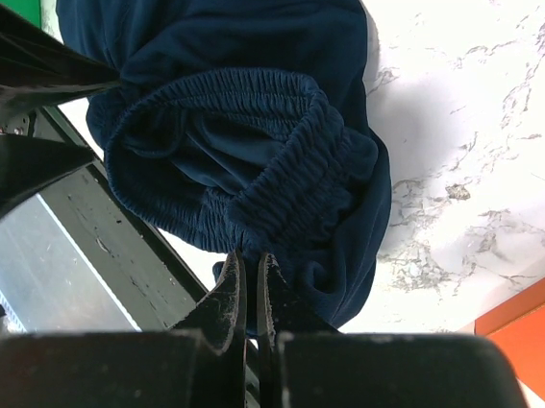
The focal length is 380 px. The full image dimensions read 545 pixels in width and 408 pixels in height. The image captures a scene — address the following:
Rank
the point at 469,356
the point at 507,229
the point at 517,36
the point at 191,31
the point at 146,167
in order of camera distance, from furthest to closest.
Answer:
1. the point at 146,167
2. the point at 191,31
3. the point at 507,229
4. the point at 517,36
5. the point at 469,356

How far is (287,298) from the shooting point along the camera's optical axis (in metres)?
0.097

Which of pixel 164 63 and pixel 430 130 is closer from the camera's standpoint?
pixel 430 130

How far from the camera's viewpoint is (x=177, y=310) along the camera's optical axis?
1.314ft

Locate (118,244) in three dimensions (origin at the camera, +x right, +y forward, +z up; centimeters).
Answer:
(-18.0, 43.1, -4.7)

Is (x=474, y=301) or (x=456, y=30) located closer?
(x=456, y=30)

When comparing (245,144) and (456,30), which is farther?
(245,144)

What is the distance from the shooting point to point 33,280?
61.3cm

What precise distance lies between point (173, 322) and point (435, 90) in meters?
0.341

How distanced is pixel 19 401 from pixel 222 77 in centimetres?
21.1

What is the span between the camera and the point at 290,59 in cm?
23.1

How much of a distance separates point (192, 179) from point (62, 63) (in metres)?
0.111

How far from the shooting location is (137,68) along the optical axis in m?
0.253

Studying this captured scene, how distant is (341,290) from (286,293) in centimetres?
7.9

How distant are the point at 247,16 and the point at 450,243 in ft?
0.607

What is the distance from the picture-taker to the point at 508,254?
0.698 feet

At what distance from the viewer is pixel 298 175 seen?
0.568ft

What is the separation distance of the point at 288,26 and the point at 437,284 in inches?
7.22

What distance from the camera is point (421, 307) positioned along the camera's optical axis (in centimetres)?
24.9

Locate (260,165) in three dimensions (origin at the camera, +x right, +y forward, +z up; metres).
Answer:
(-0.008, 0.241, 0.024)

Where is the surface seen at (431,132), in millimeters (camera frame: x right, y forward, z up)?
(91, 219, 41)

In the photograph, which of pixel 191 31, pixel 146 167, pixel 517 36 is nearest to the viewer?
pixel 517 36

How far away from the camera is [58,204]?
485 millimetres
